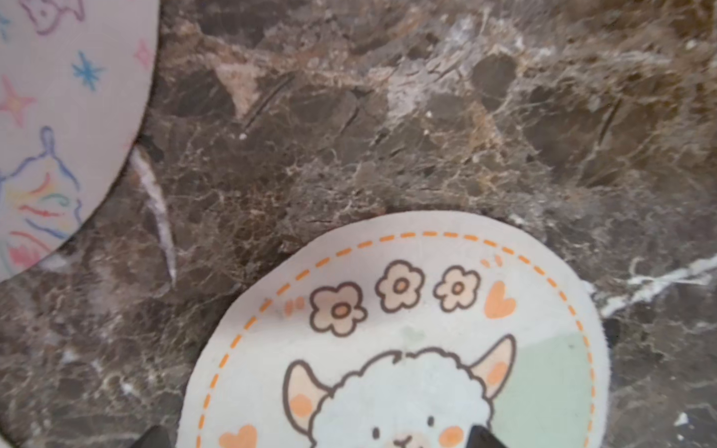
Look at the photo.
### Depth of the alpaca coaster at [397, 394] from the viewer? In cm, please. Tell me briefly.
12.9 centimeters.

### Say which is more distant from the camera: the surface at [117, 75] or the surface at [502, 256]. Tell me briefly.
The surface at [502, 256], I'd say.

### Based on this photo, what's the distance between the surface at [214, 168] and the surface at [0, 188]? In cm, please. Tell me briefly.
Around 6.0 centimeters.

